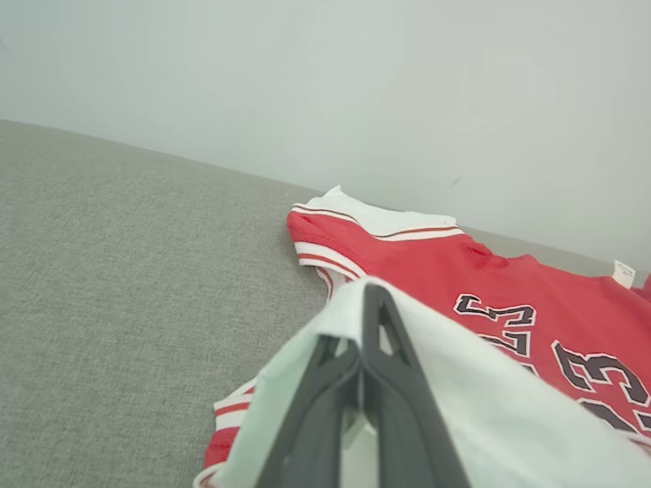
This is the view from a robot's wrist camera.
please estimate depth for the spot at pixel 238,79 Answer: 58.0 cm
From where the camera stands, is the spot at pixel 353,162 or the spot at pixel 306,462 closer? Answer: The spot at pixel 306,462
which is deeper the spot at pixel 439,441 or the spot at pixel 172,86 Answer: The spot at pixel 172,86
Camera distance of the spot at pixel 308,46? Answer: 56.5 cm
Compute the norm of the vector from the spot at pixel 238,79 to the spot at pixel 353,162. Answer: 18.5 cm
Estimate how far from the lens the spot at pixel 240,30 is. Answer: 55.5 cm
